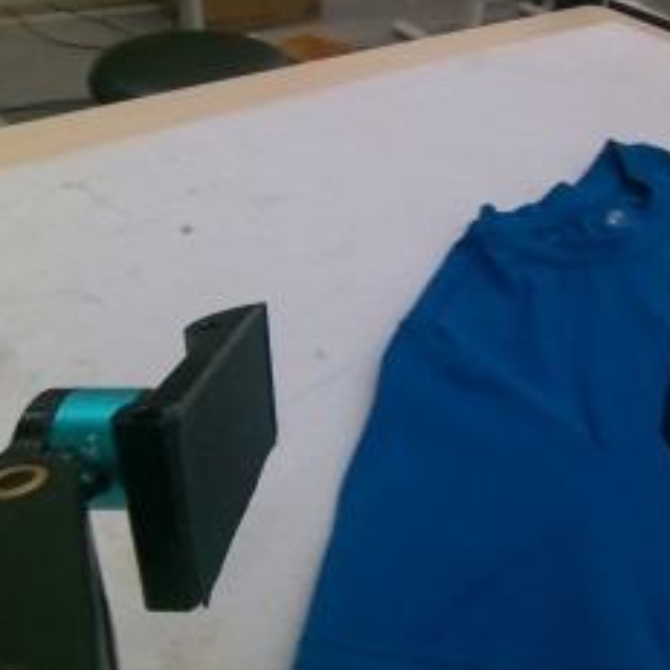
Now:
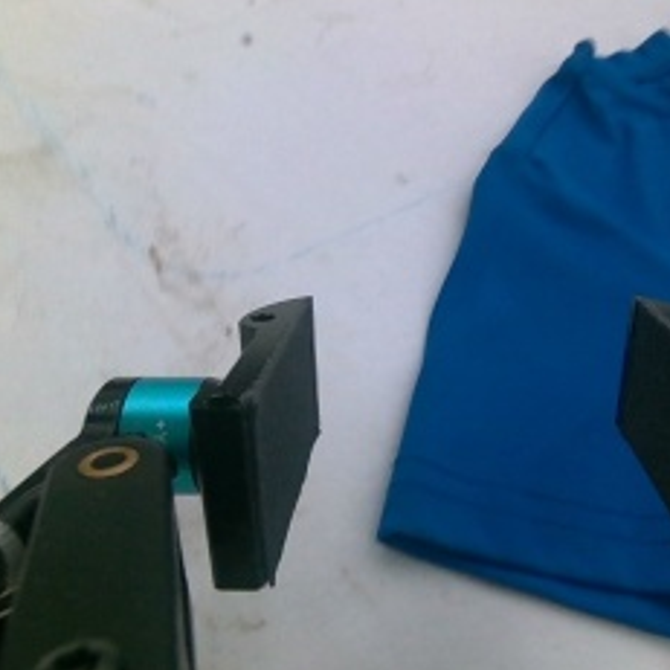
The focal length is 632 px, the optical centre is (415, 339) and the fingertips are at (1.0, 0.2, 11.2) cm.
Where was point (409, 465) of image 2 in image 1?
[316, 647]
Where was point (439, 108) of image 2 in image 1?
[356, 281]
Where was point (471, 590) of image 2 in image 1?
out of view
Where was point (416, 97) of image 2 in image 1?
[336, 271]
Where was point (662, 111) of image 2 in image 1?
[561, 263]
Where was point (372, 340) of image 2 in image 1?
[284, 518]
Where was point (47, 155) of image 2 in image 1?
[1, 363]
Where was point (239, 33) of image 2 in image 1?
[179, 224]
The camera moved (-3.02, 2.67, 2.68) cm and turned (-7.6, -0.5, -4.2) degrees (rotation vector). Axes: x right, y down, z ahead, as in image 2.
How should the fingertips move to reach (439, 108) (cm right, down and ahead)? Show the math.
In image 1: (356, 281)
Lens distortion: small
Corrected for the turn = (356, 281) rotated by (7.6, 0.5, 4.2) degrees = (368, 191)
Parallax in y = 191 - 108 = 83 px
Pixels from centre = 191 - 339 = -148 px
Depth = (focal length × move down - pixels from centre × move ahead) / parallax = (632 × 2.67 - (-148) × 2.68) / 83 = (1687.44 - (-396.64)) / 83 = 2084.08 / 83 = 25.1 cm
Right of the camera = (x - centre x) × depth / focal length = (439 - 415) × 25.1 / 632 = 1.0 cm
Down from the camera = (y - centre y) × depth / focal length = (108 - 339) × 25.1 / 632 = -9.2 cm
Offset = (right, down, depth) - fingertips = (1.0, -9.2, 25.1) - (1.0, 0.2, 11.2) = (0.0, -9.4, 13.9) cm
Between the fingers? no
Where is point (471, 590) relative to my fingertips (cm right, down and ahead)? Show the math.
In image 1: out of view, so can't triangulate
Depth by eye ≈ 14.1 cm
Right of the camera = (x - centre x) × depth / focal length = (471 - 415) × 14.1 / 632 = 1.2 cm
Down from the camera = (y - centre y) × depth / focal length = (590 - 339) × 14.1 / 632 = 5.6 cm
Offset = (right, down, depth) - fingertips = (1.2, 5.6, 14.1) - (1.0, 0.2, 11.2) = (0.2, 5.4, 2.9) cm
Between the fingers? no
